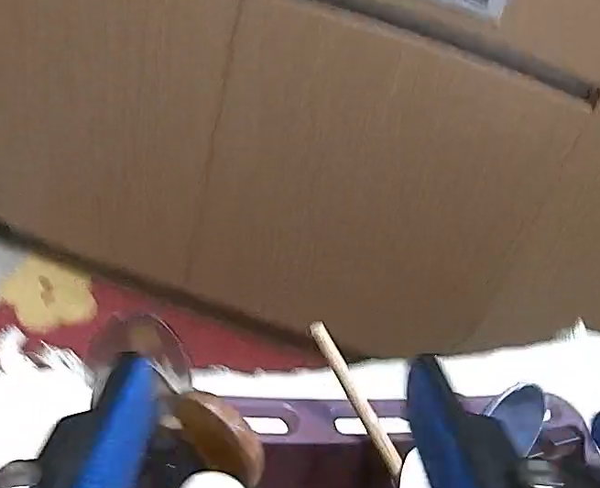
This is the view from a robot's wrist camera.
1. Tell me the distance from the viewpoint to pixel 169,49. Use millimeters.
678 mm
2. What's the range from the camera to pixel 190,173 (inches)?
31.0 in
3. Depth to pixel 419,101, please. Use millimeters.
653 mm
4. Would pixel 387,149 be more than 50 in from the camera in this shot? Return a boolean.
False
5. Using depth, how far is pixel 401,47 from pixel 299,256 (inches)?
13.7 in
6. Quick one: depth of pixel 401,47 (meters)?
0.618 m
